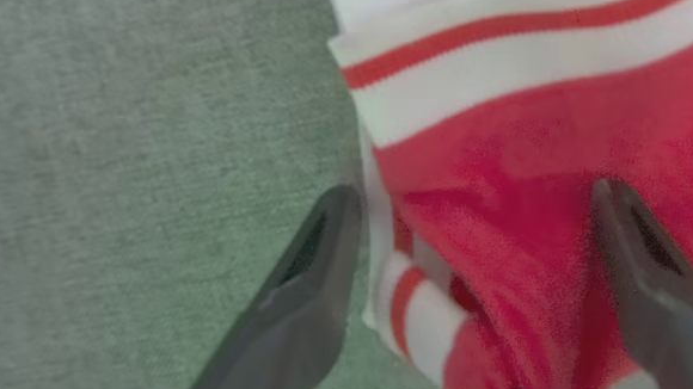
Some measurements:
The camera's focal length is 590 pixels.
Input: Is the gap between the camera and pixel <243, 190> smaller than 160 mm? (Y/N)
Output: Y.
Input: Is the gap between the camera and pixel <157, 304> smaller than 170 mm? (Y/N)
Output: Y.
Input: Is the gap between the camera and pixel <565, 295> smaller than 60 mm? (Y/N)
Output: N.
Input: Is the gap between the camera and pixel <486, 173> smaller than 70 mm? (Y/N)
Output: N.
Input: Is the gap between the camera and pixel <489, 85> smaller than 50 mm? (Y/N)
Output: N.
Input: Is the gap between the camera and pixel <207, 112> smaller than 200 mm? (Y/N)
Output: Y.
